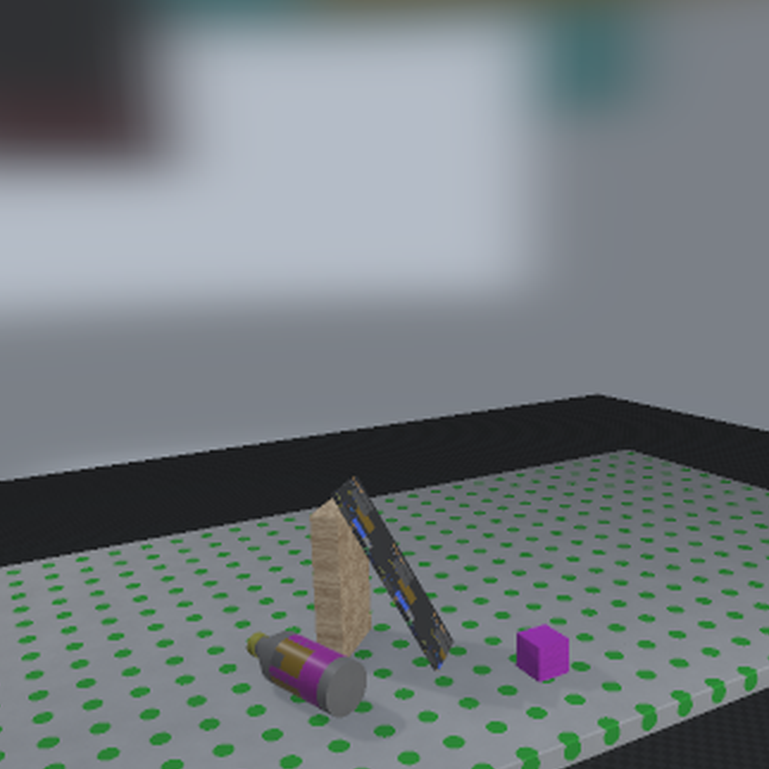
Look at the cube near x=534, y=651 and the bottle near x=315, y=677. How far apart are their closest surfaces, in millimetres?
197
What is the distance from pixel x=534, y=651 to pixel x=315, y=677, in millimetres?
265
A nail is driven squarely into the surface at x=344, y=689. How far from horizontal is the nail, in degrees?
1
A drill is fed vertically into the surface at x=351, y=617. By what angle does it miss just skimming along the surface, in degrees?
0
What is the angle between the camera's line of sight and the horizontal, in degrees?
10
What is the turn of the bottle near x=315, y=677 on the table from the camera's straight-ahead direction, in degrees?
46
